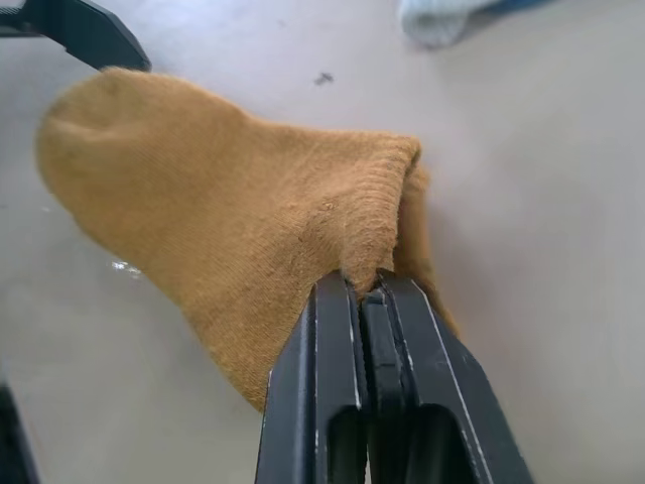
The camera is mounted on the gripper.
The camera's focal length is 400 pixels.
Q: Please report the distance between the lens and the point at (145, 211). Use centimetres. Digits only.
A: 14.4
Q: Which one is deeper in the image, the point at (233, 55) or the point at (450, 236)?
A: point at (233, 55)
Q: Report the depth value at the point at (167, 266). Use centimetres. Digits only.
A: 13.6
Q: I want to know how far the point at (443, 57) is from the camera. Use centimetres. Digits only.
A: 18.2
Q: depth from camera for the point at (244, 392)
Use centimetres. Digits only.
A: 10.9
